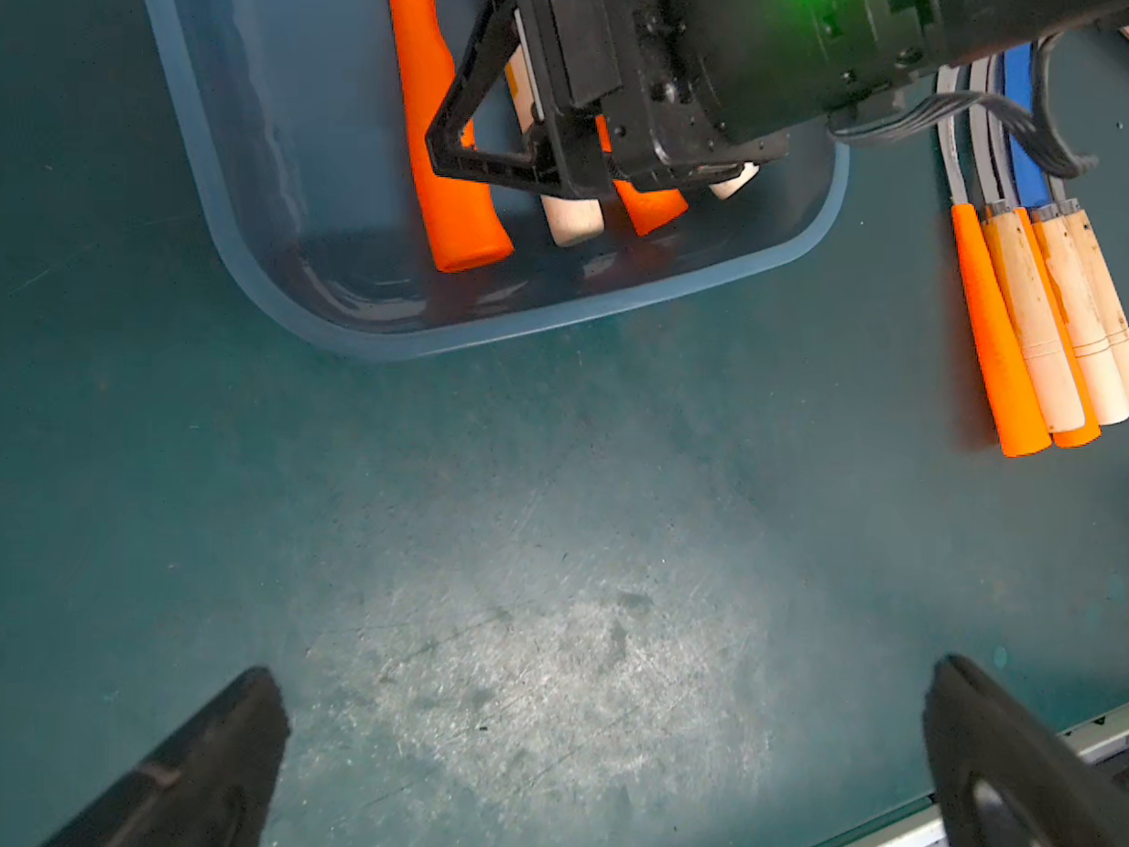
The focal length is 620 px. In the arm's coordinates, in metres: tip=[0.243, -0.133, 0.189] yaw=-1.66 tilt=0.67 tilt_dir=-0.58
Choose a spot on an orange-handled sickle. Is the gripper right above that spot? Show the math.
Orange-handled sickle: pixel (1022, 430)
Spot straight below the gripper: (437, 543)
Offset right in the picture: about 0.333 m
Offset up in the picture: about 0.045 m
Picture right, in the arm's axes = (cos(yaw), sin(yaw)) = (cos(-1.66), sin(-1.66)) = (-0.089, -0.996)
Picture up, in the arm's axes = (-sin(yaw), cos(yaw)) = (0.996, -0.089)
Move = offset right * picture right + offset up * picture up = 0.333 * (-0.089, -0.996) + 0.045 * (0.996, -0.089) = (0.015, -0.336) m
New position = tip + move = (0.243, -0.133) + (0.015, -0.336) = (0.258, -0.469) m
Distance to move = sqrt(0.015^2 + (-0.336)^2) = 0.336 m
Lined up (within 0.02 m)? 0.336 >= 0.02, so no
